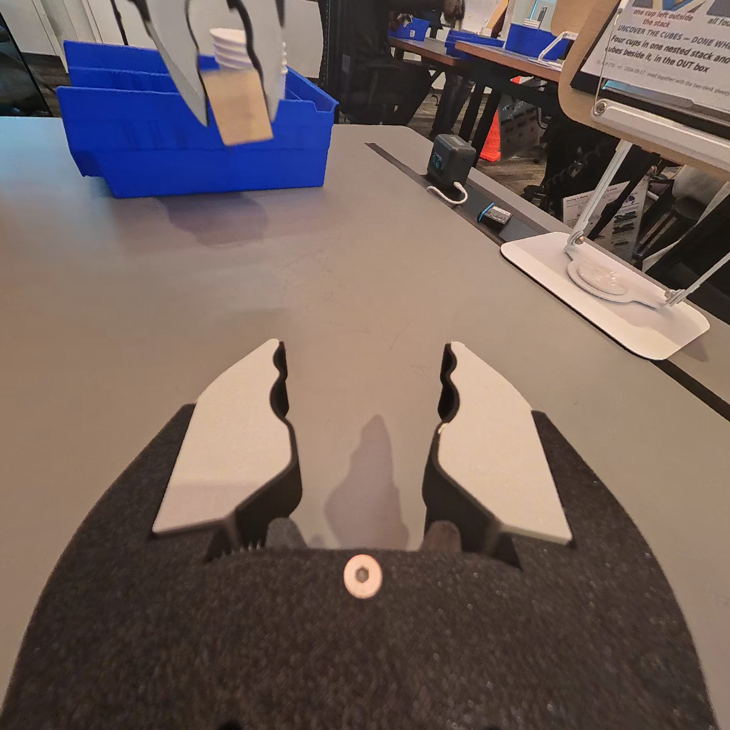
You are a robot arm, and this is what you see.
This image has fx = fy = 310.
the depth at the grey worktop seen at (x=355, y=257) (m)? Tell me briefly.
Roughly 0.356 m from the viewpoint.

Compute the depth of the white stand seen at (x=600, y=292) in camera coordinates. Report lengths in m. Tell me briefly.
Around 0.368 m.

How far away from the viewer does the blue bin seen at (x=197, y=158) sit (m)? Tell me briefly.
That's 0.361 m.

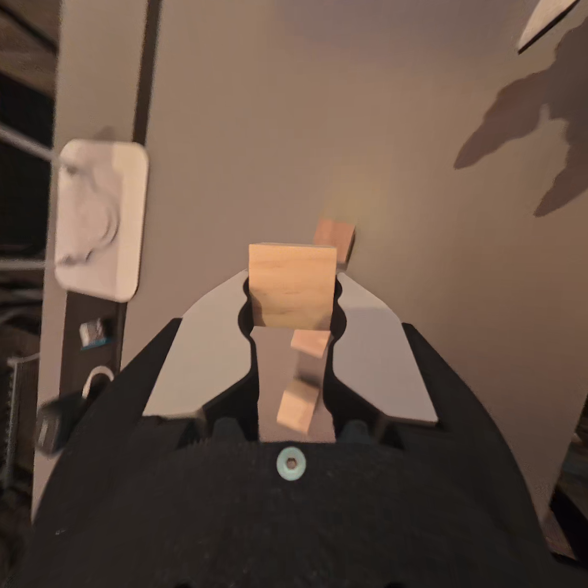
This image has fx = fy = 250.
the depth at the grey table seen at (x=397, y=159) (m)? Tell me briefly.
Roughly 0.275 m from the viewpoint.

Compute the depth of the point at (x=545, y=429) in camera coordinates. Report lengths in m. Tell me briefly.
Around 0.259 m.

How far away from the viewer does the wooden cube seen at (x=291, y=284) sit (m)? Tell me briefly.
That's 0.109 m.

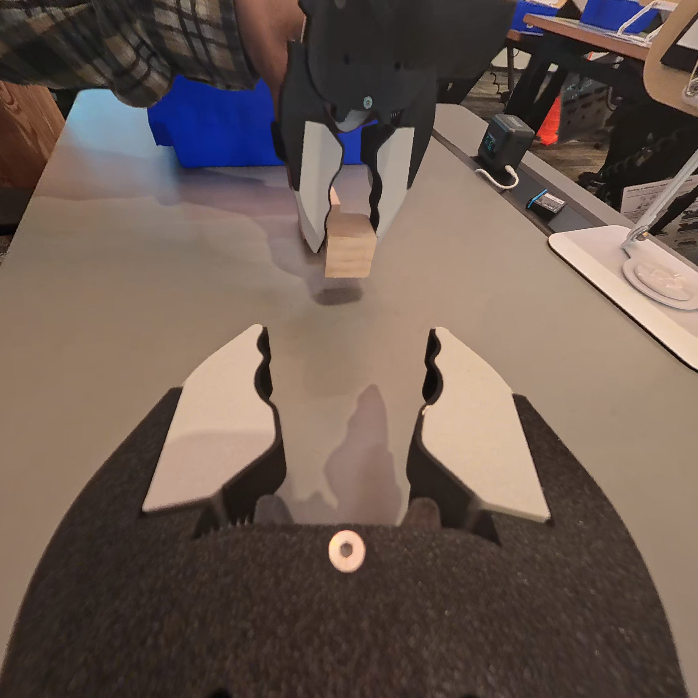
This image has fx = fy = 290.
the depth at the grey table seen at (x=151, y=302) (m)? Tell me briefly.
Roughly 0.245 m from the viewpoint.

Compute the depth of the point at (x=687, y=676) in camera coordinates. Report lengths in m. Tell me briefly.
Around 0.147 m.

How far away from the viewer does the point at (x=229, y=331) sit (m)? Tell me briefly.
That's 0.237 m.

